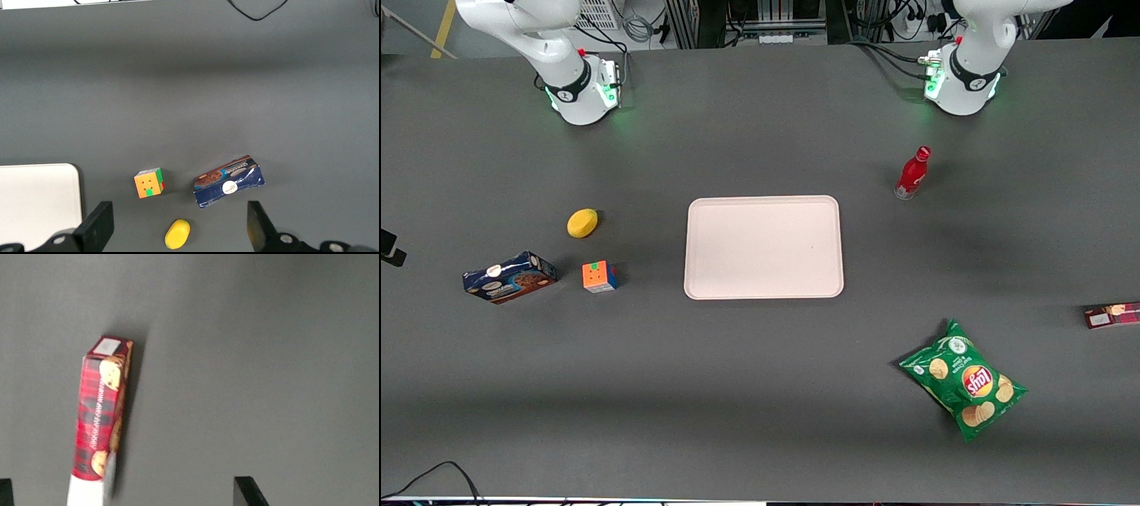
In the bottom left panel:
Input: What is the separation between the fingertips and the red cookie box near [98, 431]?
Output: 25.0 centimeters, roughly.
